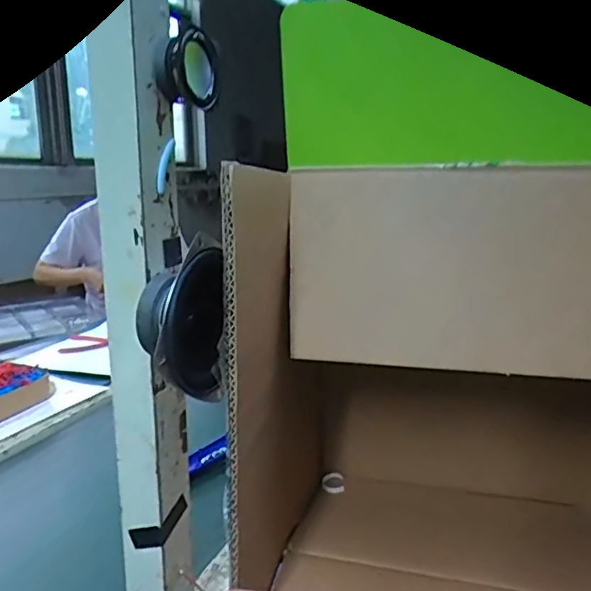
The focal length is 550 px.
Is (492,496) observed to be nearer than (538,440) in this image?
No

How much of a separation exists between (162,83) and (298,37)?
10.07 inches

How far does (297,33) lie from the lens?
0.584 meters

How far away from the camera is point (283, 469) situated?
586 millimetres

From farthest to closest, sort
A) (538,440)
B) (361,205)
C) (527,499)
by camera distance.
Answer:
(527,499), (538,440), (361,205)

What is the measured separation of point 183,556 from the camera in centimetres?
46.0

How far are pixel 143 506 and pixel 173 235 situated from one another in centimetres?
21.1

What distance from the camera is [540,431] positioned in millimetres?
555

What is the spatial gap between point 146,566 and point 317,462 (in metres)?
0.311

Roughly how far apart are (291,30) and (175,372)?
0.419 metres

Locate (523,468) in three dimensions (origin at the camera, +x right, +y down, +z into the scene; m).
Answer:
(0.259, 0.197, 0.629)

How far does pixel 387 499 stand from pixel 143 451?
406mm

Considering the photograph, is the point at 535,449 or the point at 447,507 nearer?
the point at 535,449

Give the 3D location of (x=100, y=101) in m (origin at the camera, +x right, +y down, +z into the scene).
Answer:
(-0.130, -0.130, 0.370)

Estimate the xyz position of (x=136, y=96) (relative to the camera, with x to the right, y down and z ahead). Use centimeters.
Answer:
(-10.4, -13.1, 36.3)

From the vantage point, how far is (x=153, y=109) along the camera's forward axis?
1.235ft

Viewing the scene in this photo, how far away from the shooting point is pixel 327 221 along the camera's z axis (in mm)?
525

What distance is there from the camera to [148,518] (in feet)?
1.412

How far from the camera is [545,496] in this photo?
2.148 feet

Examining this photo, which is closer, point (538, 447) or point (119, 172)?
point (119, 172)

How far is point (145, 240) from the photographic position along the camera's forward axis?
1.251ft

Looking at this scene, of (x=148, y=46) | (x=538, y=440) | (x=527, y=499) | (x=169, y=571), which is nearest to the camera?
(x=148, y=46)

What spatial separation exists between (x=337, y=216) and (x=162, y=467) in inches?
10.45
